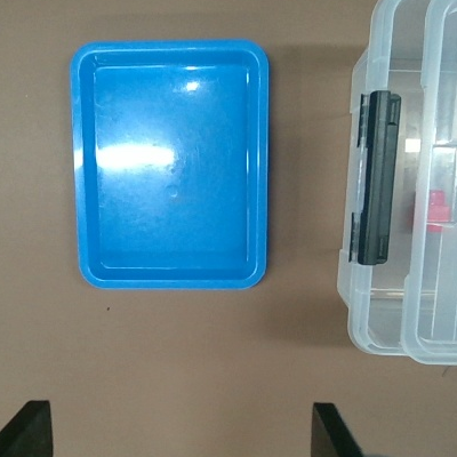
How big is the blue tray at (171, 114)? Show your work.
Real span ~ 32.8 cm
Edges: (169, 41), (169, 287)
Apparent span = 287 - 41 = 246 px
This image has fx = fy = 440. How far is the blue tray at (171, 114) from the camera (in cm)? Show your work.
Distance = focal length * real span / apparent span = 440 * 32.8 / 246 = 58.7 cm
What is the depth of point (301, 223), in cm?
63.8
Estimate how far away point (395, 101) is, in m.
0.451
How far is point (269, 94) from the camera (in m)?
0.610
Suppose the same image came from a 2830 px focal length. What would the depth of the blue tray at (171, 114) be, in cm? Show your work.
Distance = focal length * real span / apparent span = 2830 * 32.8 / 246 = 377.3 cm
